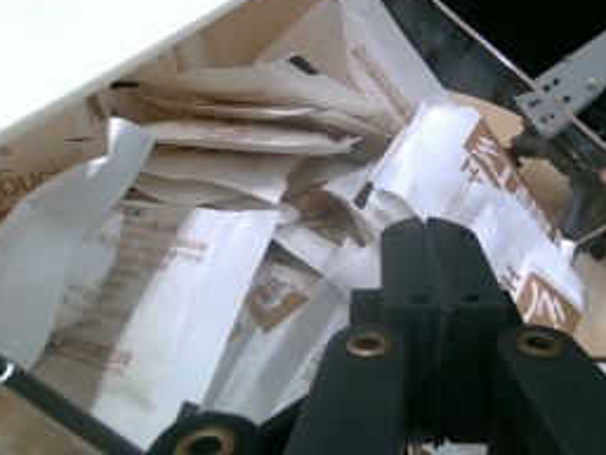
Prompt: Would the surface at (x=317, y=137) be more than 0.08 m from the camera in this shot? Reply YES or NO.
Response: YES.

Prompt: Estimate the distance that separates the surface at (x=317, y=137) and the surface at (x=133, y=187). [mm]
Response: 49 mm.

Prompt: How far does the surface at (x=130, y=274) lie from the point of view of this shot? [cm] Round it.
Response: 11 cm.

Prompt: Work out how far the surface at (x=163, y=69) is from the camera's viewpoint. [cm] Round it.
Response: 17 cm.

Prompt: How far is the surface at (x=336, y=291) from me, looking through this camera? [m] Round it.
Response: 0.11 m.

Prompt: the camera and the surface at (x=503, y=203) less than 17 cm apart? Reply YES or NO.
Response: YES.

